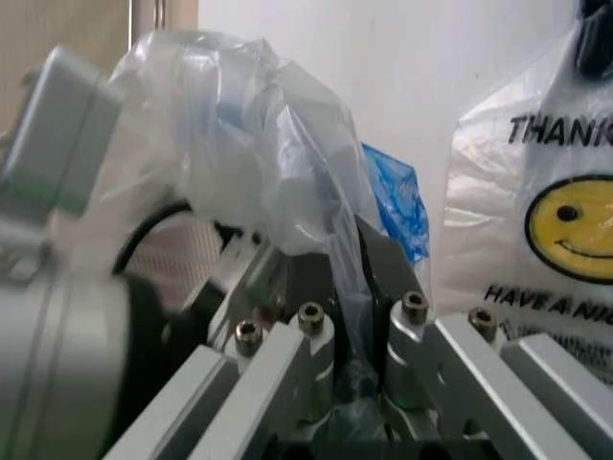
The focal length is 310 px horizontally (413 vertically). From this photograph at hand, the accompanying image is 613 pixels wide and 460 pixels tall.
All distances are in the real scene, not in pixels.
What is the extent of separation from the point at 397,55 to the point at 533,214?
257mm

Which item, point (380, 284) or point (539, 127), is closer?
point (380, 284)

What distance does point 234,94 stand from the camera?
131 mm

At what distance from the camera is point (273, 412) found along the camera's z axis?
0.215ft

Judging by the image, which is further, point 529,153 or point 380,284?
point 529,153

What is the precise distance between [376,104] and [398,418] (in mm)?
456

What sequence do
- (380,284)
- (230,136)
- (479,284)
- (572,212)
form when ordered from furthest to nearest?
(479,284) > (572,212) > (230,136) > (380,284)

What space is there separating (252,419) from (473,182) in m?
0.404

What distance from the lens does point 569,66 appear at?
340mm

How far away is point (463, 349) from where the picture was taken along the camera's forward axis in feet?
0.236

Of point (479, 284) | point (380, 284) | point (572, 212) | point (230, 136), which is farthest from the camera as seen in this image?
point (479, 284)

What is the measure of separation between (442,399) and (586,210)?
1.209 feet

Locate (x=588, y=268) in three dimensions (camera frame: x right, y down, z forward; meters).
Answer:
(0.301, 0.030, 0.326)

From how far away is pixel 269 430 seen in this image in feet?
0.210

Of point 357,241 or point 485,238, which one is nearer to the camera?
point 357,241

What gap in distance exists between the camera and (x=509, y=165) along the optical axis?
36.3 cm

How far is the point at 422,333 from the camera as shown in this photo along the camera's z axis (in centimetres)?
8.8

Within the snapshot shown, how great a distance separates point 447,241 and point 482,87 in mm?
158

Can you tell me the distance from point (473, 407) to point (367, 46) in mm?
514

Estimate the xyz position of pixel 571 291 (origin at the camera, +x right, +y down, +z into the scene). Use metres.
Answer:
(0.290, 0.049, 0.334)

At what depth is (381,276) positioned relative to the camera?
0.334 feet

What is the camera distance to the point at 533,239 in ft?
1.146

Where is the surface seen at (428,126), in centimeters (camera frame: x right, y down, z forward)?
(18.0, -11.4, 44.8)
